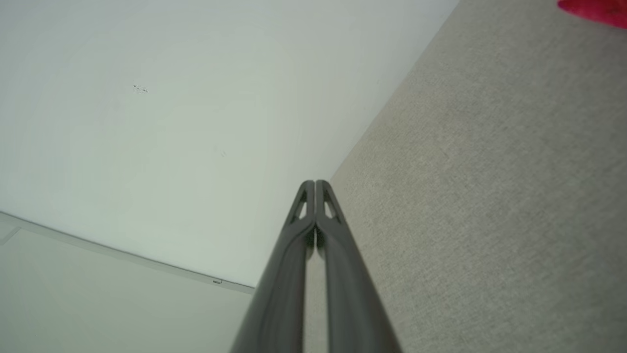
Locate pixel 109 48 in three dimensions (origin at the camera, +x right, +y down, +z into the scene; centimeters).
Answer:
(-47.7, -29.3, 54.9)

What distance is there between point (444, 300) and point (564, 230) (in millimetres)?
88

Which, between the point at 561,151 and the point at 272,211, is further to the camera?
the point at 272,211

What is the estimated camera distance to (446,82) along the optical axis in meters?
0.268

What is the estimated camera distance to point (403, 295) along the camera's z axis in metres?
0.206

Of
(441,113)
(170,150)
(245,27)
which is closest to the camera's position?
(441,113)

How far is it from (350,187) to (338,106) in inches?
11.76

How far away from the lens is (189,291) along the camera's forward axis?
3.425 feet

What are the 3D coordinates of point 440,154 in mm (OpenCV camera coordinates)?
(123, -18, 231)

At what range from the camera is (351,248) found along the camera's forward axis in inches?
2.79

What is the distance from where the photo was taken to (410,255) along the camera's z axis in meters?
0.215

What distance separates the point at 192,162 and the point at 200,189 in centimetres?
10.4

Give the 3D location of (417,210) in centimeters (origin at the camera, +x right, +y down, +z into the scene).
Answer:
(10.0, 3.5, 22.9)

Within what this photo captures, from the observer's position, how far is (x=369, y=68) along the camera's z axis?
559mm

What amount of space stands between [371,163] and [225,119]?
44.9cm

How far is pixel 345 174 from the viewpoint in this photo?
42.9 centimetres

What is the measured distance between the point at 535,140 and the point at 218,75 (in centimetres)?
60.4

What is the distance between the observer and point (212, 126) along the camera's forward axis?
0.656 meters

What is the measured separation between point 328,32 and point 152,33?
0.395 metres

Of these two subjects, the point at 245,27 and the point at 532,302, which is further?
the point at 245,27

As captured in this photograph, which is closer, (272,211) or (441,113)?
(441,113)

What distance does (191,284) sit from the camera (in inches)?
41.97

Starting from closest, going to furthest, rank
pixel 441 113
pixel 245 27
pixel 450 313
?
pixel 450 313 < pixel 441 113 < pixel 245 27
